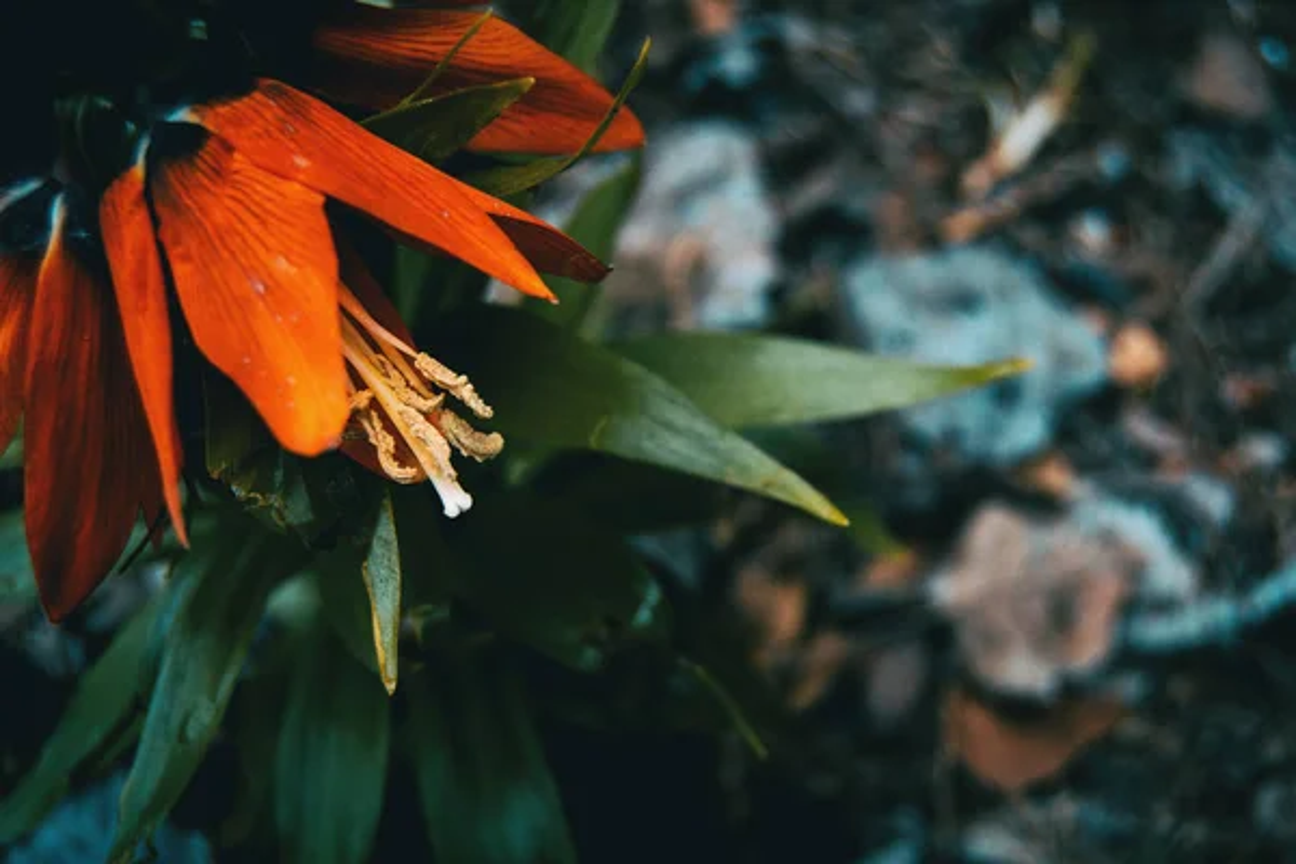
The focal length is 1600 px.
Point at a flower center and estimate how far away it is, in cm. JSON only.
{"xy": [411, 407], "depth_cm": 18.4}
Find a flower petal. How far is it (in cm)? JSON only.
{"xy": [76, 430], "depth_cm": 18.8}
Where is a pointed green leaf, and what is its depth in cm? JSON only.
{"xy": [795, 376], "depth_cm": 25.1}
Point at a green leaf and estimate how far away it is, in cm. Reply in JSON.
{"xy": [605, 407], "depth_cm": 21.7}
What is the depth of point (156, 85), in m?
0.20
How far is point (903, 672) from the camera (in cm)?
34.5
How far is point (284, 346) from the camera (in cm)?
17.0
